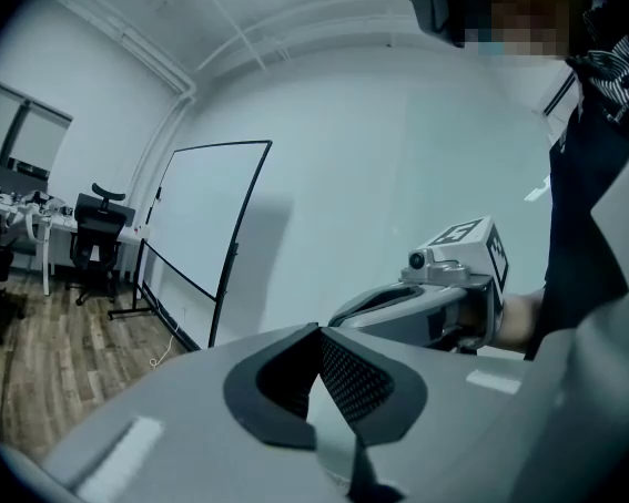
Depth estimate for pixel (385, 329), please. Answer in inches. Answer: approx. 3.7 inches
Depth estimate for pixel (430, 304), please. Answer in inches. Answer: approx. 3.8 inches
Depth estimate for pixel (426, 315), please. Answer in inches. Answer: approx. 3.7 inches
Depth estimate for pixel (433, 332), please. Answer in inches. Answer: approx. 3.8 inches
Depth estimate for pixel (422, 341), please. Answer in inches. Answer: approx. 3.7 inches
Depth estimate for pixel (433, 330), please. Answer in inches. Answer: approx. 3.8 inches
